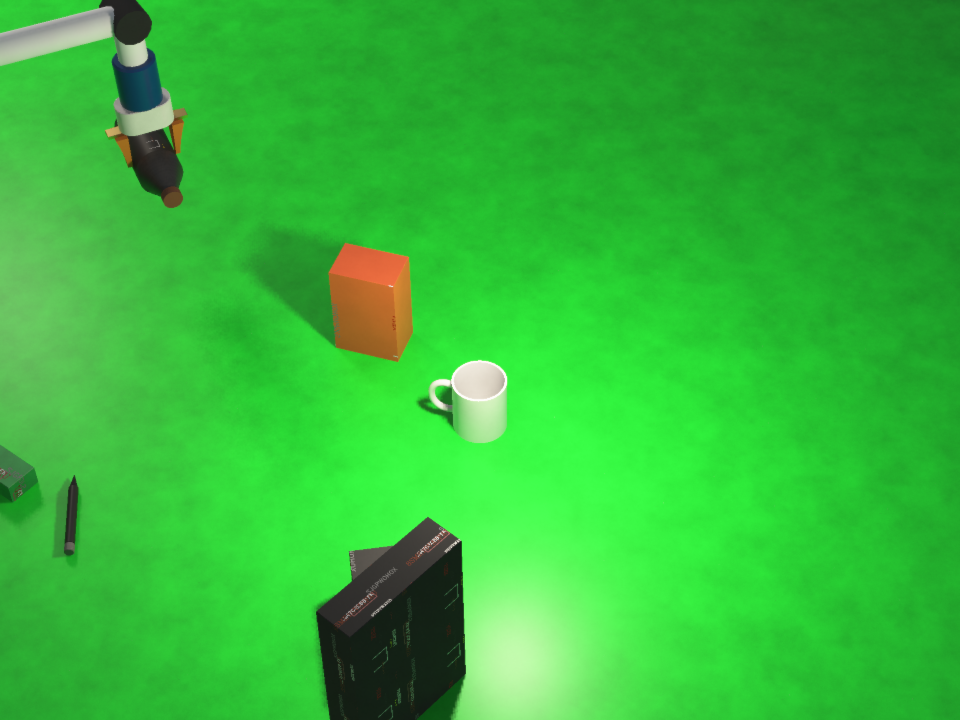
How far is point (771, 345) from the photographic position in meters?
2.817

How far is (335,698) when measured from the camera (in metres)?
2.253

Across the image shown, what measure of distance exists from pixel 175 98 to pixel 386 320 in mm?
756

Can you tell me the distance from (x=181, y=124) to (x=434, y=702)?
0.950 m

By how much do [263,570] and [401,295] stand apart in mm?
469

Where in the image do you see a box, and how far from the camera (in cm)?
[396,630], 219.8 cm

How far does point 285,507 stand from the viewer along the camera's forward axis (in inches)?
102.80

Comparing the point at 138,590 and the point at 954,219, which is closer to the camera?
the point at 138,590

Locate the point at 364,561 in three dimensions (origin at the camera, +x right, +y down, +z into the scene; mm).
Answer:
(-152, 265, 2446)

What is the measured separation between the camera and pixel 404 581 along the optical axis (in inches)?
85.46

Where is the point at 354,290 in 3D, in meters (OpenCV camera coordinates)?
(-0.184, -0.102, 2.720)

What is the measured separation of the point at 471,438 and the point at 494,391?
0.080m

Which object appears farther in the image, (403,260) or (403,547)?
(403,260)

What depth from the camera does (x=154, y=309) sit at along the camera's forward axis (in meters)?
2.888

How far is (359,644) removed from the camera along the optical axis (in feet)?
7.031

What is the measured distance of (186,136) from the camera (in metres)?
3.179

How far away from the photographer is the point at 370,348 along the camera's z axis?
9.188ft

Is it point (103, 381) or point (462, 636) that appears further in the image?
point (103, 381)
